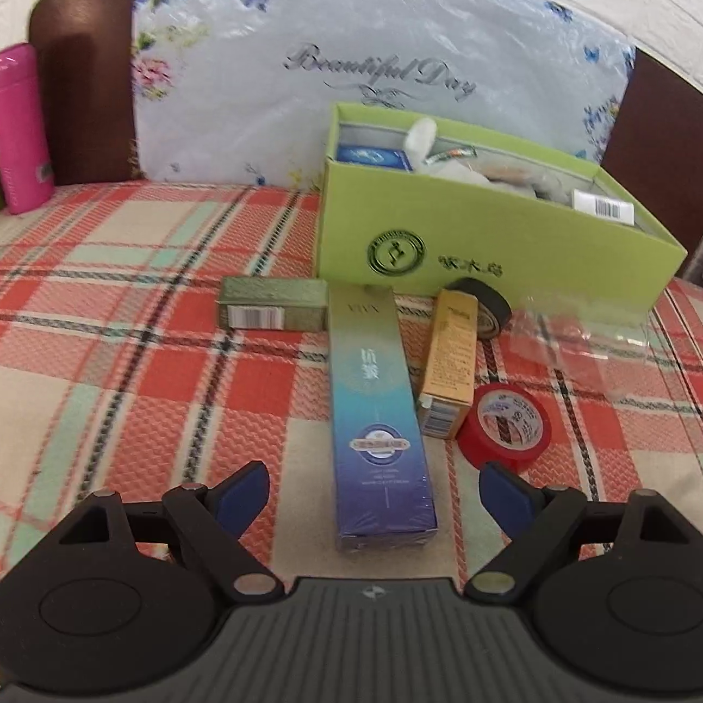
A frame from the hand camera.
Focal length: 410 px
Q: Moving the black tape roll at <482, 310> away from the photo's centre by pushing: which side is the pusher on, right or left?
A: Left
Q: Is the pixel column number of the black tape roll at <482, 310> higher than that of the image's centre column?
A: Yes
